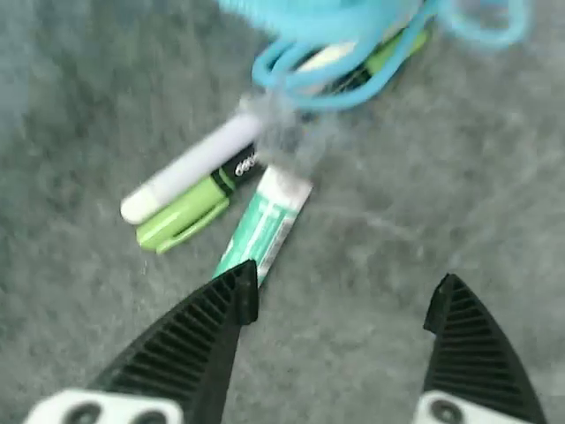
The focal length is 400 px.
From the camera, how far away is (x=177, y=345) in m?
0.092

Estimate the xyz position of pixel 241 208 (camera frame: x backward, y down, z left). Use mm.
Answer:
(-167, -2, 21)

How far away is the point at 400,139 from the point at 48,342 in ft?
0.577

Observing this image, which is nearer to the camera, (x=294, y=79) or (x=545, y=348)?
(x=294, y=79)

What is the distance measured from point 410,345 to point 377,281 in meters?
0.035

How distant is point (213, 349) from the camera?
0.093 meters

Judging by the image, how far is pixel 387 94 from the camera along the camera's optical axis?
0.161 meters

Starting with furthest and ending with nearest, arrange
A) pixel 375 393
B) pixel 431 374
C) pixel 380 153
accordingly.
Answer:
pixel 375 393 → pixel 380 153 → pixel 431 374

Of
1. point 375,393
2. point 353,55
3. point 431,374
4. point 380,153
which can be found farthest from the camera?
point 375,393

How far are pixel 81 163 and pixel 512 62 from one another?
178 mm

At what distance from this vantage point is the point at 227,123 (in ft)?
0.519

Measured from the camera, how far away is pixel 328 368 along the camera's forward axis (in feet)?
0.601

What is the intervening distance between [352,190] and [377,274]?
3.9 cm

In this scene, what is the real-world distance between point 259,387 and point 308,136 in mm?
116

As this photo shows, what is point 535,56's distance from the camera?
16.0 cm

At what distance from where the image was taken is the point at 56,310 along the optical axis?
0.173 metres

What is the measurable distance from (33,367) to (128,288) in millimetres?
58

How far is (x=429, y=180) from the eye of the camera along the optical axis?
16.8cm

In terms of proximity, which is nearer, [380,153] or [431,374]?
[431,374]

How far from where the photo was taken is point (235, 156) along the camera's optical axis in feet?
0.519

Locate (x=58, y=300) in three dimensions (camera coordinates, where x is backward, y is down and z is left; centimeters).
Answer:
(-17.2, 3.8, 10.0)

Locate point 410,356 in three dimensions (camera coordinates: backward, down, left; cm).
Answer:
(-18.3, 6.6, -5.5)

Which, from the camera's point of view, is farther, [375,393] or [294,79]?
[375,393]
